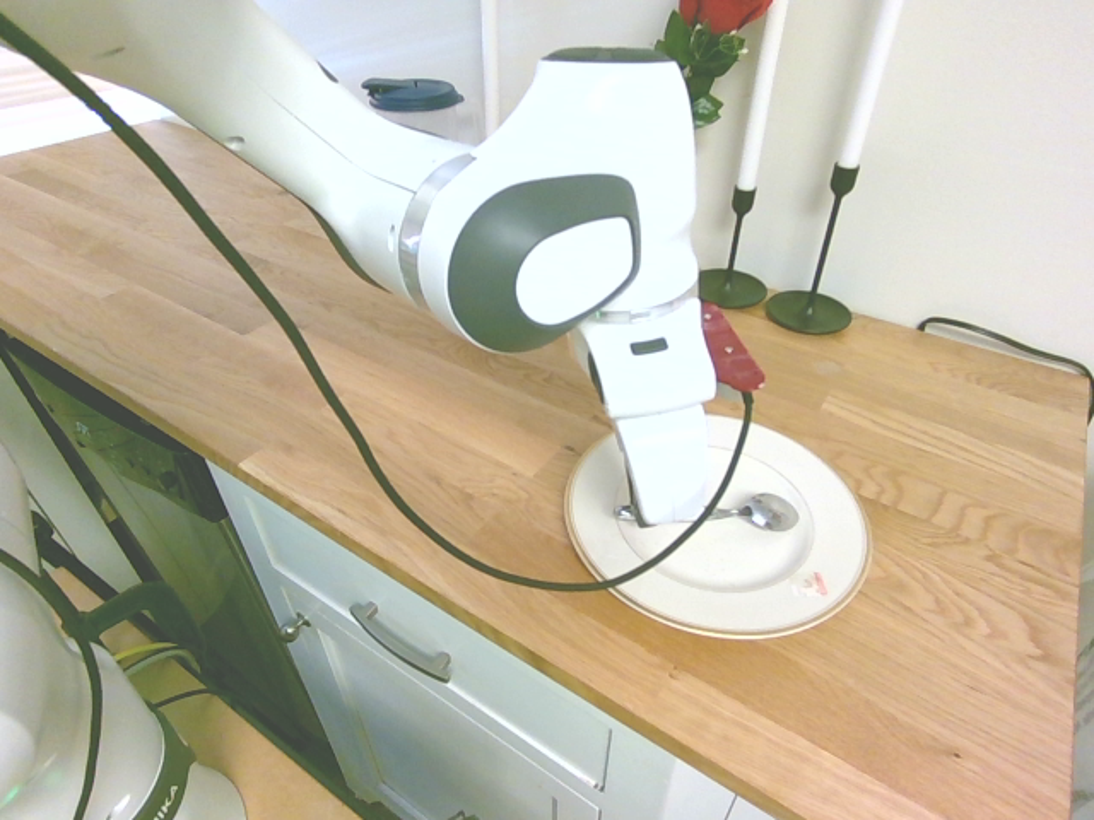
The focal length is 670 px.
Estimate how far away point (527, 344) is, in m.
0.329
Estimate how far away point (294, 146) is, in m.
0.334
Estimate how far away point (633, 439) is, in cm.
38.5
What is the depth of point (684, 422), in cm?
38.5
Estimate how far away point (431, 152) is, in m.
0.355
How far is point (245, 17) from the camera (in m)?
0.288
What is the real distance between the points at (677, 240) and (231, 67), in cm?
23.2
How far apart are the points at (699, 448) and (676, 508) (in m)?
0.043
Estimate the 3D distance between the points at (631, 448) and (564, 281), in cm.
11.5
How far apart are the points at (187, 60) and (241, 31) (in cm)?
3.5
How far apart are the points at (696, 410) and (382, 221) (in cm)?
20.2
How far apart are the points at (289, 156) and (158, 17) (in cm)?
12.3
